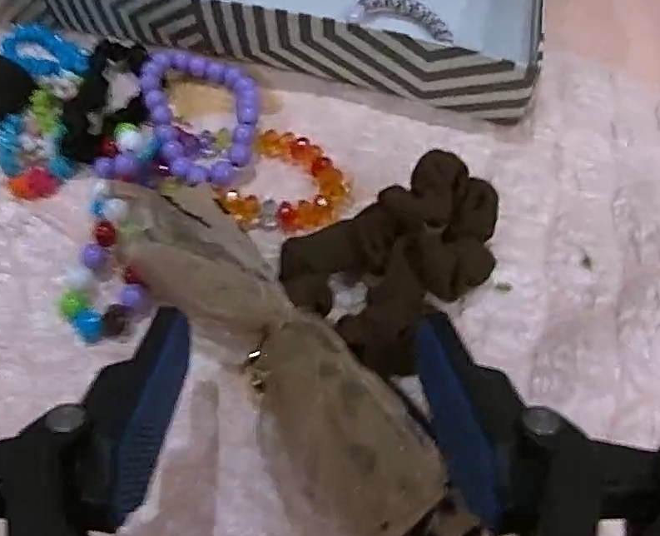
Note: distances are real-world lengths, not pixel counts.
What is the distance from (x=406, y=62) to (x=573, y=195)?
3.30 inches

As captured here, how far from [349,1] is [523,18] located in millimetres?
92

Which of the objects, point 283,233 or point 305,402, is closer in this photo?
point 305,402

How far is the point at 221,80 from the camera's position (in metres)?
0.208

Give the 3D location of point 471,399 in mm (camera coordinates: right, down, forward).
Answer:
(26, 25, 89)

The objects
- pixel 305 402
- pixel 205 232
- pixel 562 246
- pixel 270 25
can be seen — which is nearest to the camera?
pixel 305 402

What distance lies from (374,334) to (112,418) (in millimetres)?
77

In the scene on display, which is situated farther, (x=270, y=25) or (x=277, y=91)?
(x=277, y=91)

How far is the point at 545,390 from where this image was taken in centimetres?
14.3

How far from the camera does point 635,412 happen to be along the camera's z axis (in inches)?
5.32

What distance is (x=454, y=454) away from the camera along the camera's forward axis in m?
0.089

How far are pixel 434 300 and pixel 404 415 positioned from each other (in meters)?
0.054

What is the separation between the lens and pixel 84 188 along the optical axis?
0.185m

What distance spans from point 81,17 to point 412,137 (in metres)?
0.181

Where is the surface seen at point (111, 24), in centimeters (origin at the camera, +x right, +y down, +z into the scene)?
(-11.0, -12.0, 21.8)

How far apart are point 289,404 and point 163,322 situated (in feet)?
0.118

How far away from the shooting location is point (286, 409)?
121 millimetres

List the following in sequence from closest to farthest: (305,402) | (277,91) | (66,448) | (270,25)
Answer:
(66,448), (305,402), (270,25), (277,91)

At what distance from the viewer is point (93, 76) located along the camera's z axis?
0.203m

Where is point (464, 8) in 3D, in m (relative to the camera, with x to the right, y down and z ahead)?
(0.072, -0.132, 0.233)

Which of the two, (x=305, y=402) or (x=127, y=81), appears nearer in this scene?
(x=305, y=402)

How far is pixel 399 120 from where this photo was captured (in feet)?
0.659

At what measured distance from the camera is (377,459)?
105mm
